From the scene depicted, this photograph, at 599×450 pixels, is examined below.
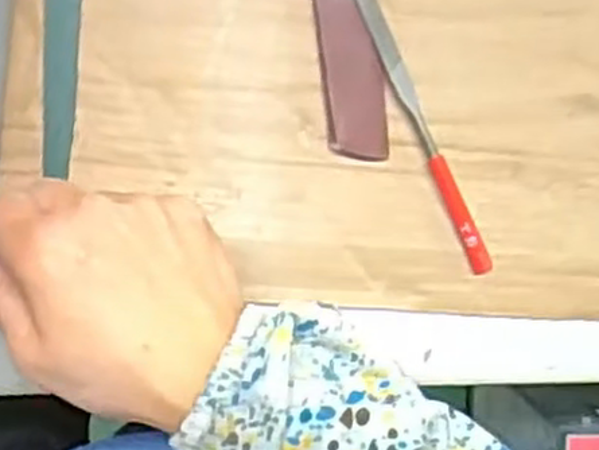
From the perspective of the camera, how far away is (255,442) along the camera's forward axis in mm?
306

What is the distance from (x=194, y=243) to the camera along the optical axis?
344mm

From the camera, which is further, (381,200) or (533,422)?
(533,422)

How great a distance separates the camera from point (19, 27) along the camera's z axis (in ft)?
1.423

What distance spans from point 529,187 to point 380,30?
105 mm

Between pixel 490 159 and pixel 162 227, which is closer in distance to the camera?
pixel 162 227

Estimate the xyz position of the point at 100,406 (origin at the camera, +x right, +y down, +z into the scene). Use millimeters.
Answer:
(-66, 60, 322)

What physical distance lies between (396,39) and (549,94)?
3.12 inches

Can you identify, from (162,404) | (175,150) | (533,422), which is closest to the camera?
(162,404)

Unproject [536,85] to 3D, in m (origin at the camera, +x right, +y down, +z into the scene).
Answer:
(0.115, -0.068, 0.448)

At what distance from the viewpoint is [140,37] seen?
43.9 cm

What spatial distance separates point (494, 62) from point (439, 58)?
0.027m

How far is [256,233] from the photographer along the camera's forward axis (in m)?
0.446

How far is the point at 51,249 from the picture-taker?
0.317 meters

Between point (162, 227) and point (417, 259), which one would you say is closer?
point (162, 227)

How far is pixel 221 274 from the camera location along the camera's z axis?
0.347 m

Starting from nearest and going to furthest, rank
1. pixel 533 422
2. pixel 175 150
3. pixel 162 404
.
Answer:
pixel 162 404 → pixel 175 150 → pixel 533 422

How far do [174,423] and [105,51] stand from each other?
19.4cm

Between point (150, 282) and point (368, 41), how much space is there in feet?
0.565

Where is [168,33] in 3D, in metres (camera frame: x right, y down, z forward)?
(-0.061, -0.090, 0.439)

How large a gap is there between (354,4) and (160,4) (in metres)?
0.090

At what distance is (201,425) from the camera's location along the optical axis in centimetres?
31.5

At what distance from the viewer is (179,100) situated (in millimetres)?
444
